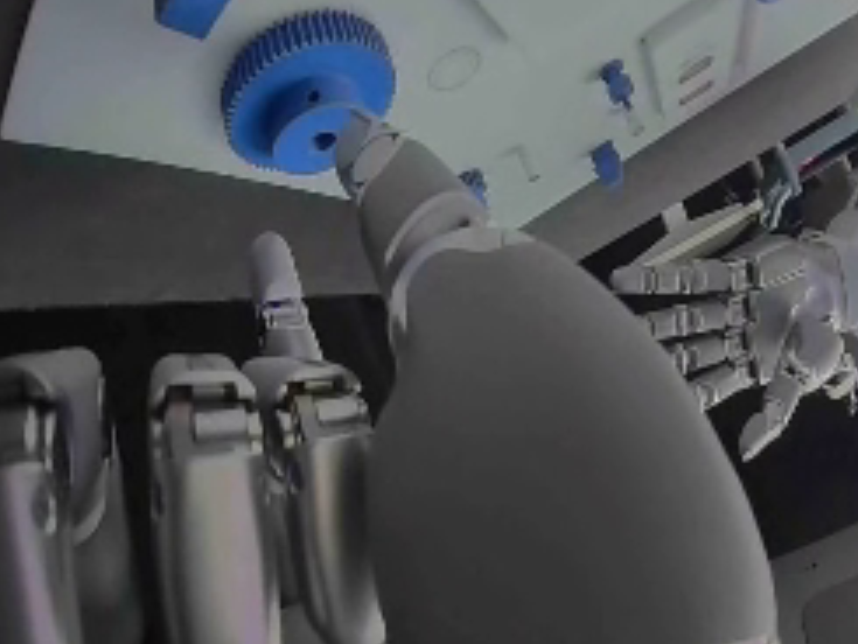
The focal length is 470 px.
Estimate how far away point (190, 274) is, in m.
0.255
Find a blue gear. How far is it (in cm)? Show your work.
Position in the image: (288, 99)
Edges: (242, 153), (371, 24)
Apparent span = √((371 − 242)² + (153 − 24)²) = 182 px
True span ≈ 5.4 cm
Distance from the camera = focal length × true span / apparent span = 470 × 5.4 / 182 = 13.9 cm
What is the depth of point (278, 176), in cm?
19.7
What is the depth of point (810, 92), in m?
0.394
